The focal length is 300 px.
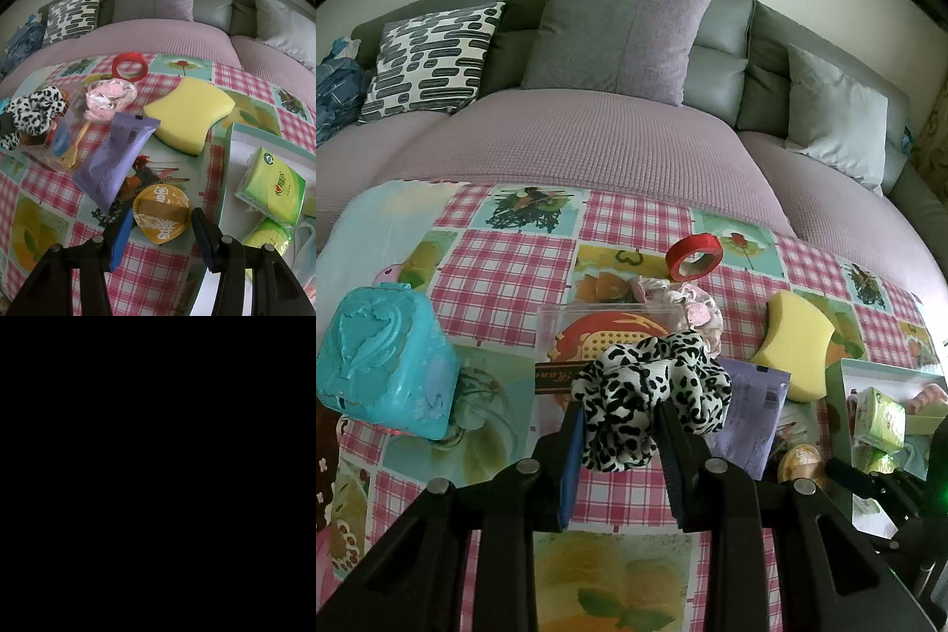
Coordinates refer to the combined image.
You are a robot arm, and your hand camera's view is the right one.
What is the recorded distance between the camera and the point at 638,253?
0.968ft

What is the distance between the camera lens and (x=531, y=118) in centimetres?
46.4

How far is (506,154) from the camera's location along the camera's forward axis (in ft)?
1.27

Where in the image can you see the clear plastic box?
(590, 331)

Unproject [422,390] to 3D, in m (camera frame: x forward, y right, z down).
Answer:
(0.132, -0.117, 0.040)

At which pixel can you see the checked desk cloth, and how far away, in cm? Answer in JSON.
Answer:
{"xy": [502, 272], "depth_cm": 25.3}

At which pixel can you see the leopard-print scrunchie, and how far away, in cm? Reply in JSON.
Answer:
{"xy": [653, 379], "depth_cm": 11.7}

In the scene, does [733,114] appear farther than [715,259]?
Yes

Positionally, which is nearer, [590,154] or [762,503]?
[762,503]

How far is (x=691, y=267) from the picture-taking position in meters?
0.29

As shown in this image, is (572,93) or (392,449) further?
(572,93)

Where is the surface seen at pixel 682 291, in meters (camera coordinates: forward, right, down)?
(0.248, 0.042, -0.020)

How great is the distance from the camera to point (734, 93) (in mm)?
670

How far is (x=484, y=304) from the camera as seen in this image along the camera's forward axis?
233 mm

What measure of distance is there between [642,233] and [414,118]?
723mm

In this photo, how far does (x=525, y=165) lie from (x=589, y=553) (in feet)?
1.49

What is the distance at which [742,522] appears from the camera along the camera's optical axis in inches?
2.03

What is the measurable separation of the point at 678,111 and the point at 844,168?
50.9cm

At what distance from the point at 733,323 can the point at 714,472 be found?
21.8cm

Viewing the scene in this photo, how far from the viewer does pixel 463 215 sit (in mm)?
286
